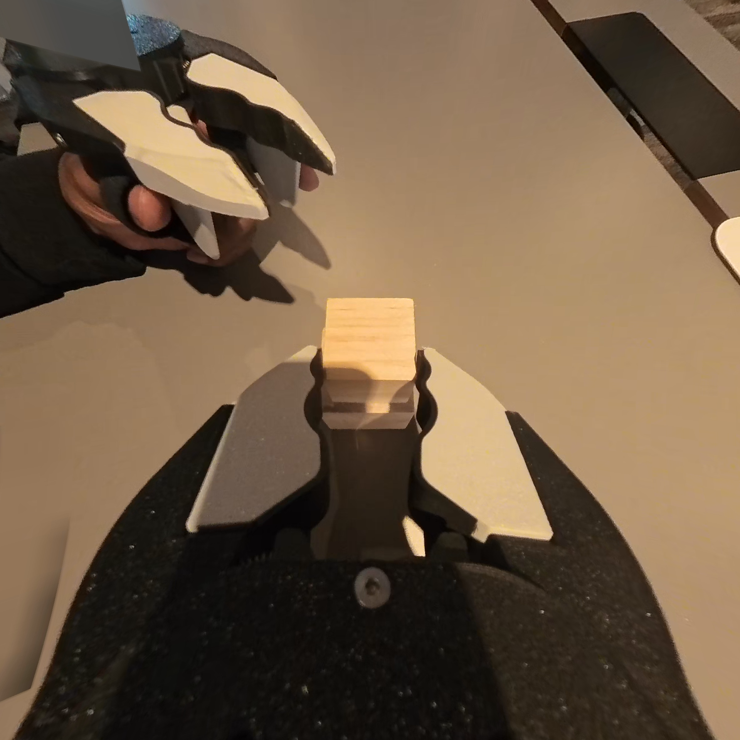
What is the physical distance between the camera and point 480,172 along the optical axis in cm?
28.6

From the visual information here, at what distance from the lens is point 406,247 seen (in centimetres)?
25.8

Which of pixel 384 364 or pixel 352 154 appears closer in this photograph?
pixel 384 364

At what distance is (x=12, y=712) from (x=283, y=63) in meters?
0.551

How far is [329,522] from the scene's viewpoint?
189 millimetres

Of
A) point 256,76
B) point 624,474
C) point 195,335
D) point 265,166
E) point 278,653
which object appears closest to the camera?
point 278,653

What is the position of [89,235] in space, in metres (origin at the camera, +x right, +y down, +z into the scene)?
(-0.197, -0.095, 0.219)

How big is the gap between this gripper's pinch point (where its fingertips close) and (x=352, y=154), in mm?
247

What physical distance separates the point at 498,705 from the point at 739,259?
372mm

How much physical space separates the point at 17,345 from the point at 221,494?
284mm

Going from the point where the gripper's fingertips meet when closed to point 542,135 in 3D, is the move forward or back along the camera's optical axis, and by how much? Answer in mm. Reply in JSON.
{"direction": "forward", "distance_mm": 159}

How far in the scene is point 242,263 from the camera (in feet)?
0.830

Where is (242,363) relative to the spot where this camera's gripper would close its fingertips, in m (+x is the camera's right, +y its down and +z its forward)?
(-0.092, 0.006, 0.081)

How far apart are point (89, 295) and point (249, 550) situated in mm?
281

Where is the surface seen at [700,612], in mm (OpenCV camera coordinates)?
(184, 135, 173)

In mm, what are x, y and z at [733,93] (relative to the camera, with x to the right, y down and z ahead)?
(375, -285, 320)

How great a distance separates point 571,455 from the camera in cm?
20.2

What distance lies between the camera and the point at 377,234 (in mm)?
263

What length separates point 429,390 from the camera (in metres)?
0.097

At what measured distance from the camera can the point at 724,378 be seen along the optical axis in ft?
0.717

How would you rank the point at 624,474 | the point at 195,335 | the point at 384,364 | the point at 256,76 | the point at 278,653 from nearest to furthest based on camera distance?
the point at 278,653 < the point at 384,364 < the point at 256,76 < the point at 624,474 < the point at 195,335

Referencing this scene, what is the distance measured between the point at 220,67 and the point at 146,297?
0.539 feet

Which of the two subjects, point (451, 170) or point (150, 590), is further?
point (451, 170)

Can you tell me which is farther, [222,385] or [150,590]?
[222,385]

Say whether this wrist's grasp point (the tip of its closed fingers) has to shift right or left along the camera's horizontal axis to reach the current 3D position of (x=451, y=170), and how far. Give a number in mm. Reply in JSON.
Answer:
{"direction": "right", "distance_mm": 75}

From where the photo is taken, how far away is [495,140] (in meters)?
0.300

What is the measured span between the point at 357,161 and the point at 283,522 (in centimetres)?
32.0
